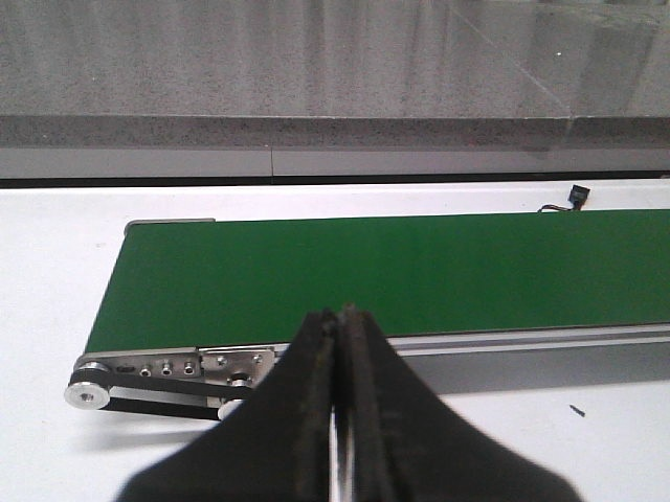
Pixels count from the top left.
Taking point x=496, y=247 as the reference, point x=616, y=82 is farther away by 29.3 cm.
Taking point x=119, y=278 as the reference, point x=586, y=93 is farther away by 30.5 cm.
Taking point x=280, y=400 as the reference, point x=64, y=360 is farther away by 35.0 cm.
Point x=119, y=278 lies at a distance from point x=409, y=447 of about 39.1 cm.
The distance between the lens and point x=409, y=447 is 6.4 cm.
